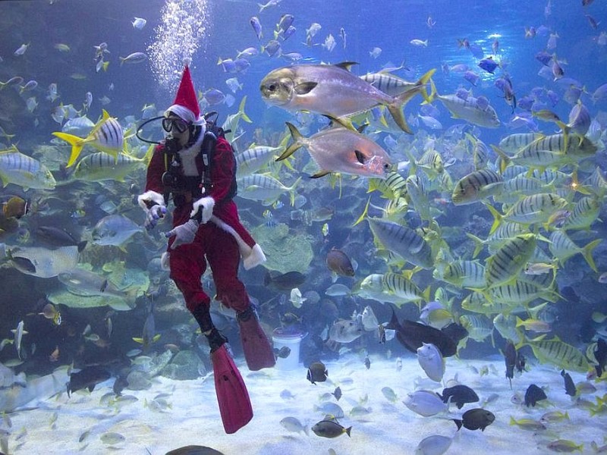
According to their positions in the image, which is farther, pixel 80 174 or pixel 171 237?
pixel 80 174

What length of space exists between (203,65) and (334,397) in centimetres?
3544

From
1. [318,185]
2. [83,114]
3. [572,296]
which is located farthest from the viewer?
[83,114]

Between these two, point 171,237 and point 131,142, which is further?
point 131,142

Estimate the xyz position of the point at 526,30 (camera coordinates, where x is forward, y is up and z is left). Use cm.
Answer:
(1112, 562, -638)

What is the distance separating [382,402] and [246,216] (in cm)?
538

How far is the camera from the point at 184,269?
9.65ft

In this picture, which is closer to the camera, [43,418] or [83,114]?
[43,418]

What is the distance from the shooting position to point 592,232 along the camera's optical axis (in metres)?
7.55

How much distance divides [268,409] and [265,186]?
317 cm

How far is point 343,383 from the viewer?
22.2 feet

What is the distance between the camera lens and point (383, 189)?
4387 millimetres

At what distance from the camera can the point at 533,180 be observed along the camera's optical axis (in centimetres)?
508

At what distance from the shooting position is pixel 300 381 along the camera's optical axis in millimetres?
6988

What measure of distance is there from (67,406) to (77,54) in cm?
1580

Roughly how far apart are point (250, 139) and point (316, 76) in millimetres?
15516

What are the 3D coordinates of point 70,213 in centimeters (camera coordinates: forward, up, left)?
(738, 27, 442)

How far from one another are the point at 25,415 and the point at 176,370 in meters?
2.27

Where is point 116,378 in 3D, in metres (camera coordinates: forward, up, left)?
(6.11, -2.38, 2.94)

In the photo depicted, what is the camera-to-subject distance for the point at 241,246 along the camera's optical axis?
3.28 metres

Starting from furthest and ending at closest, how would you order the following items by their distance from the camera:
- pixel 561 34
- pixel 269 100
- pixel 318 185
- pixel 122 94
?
pixel 561 34 > pixel 122 94 > pixel 318 185 > pixel 269 100

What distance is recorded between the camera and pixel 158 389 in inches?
249

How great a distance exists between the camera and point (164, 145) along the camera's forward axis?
308 centimetres
